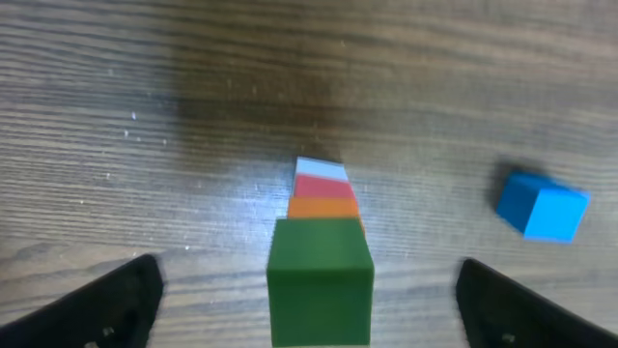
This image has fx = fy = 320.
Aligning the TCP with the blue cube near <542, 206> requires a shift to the right.
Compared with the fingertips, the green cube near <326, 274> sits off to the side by 0.2 inches to the right.
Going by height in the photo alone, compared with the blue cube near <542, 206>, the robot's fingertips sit lower.
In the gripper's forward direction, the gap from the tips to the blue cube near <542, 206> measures 2.5 inches.
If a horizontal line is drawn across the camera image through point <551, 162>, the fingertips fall below it.
